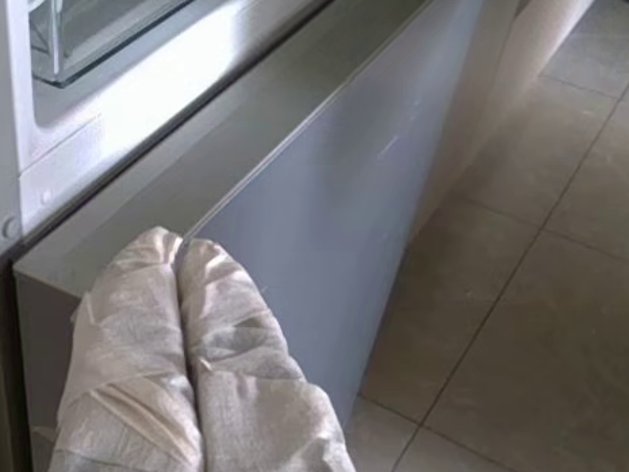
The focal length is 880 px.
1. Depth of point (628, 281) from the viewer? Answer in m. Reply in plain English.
That's 1.69 m.
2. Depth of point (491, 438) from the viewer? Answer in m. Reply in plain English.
That's 1.37 m.
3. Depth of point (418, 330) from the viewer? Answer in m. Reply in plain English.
That's 1.51 m.
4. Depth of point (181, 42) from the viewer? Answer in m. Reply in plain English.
That's 0.49 m.
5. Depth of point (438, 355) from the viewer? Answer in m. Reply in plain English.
That's 1.48 m.
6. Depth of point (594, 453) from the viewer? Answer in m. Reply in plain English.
That's 1.39 m.
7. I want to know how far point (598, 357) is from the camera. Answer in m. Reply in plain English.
Approximately 1.54 m.
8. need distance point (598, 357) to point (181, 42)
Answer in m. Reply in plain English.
My estimate is 1.21 m.
